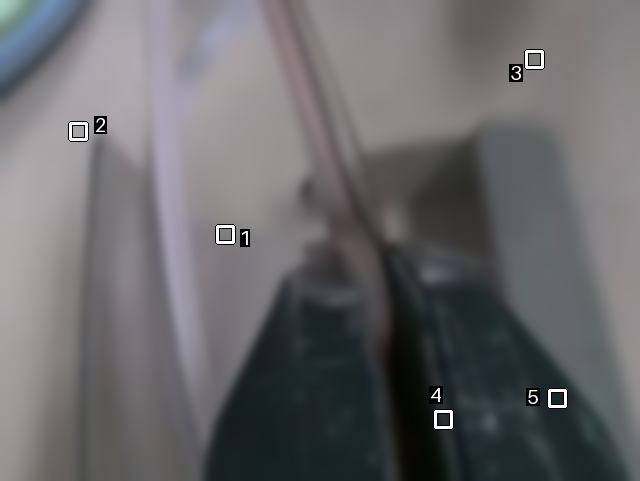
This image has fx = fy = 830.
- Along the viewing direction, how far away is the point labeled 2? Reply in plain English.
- The camera sees the point labeled 2 at a depth of 23.3cm.
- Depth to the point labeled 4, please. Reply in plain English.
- The picture puts the point labeled 4 at a depth of 6.9cm.
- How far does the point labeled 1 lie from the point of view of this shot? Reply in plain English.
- From where the picture was taken, the point labeled 1 is about 21.0cm away.
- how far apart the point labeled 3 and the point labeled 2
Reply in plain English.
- The vector from the point labeled 3 to the point labeled 2 has a length of 12.7cm.
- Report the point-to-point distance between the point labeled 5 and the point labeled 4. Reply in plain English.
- Between the point labeled 5 and the point labeled 4, the distance is 1.0cm.
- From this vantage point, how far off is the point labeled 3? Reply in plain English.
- The camera sees the point labeled 3 at a depth of 21.3cm.
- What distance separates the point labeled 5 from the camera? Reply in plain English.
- The depth of the point labeled 5 is 7.1cm.
